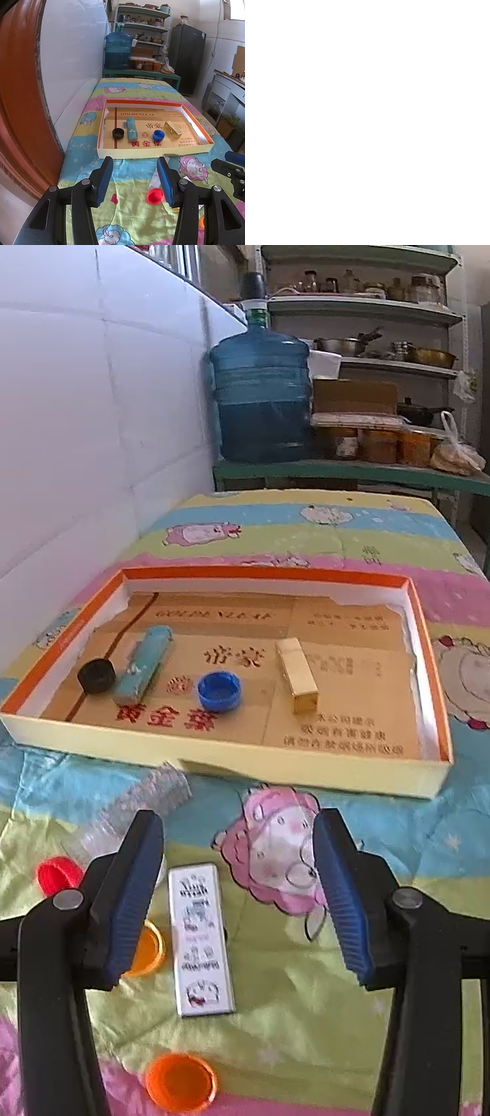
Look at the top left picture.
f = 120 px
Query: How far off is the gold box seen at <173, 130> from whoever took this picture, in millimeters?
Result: 319mm
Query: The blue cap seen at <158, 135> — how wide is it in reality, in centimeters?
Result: 3.1cm
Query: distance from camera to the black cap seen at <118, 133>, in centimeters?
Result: 28.8cm
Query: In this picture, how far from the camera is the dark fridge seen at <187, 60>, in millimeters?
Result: 1760mm
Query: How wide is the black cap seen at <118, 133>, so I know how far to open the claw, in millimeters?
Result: 30mm
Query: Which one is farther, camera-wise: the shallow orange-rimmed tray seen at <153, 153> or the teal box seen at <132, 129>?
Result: the teal box
